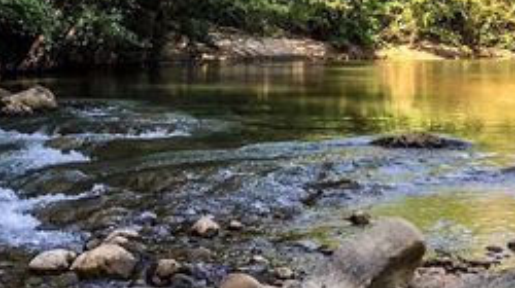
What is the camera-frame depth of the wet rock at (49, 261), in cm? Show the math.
Edge pixels: (28, 262), (74, 258)
Physical size across the line of sight: about 33.5 cm
Size in the image = sqrt((74 - 28)^2 + (262 - 258)^2) = 46 px
Focal length: about 900 px
Distance from the camera = focal length * physical size / size in the image = 900 * 33.5 / 46 = 655.4 cm
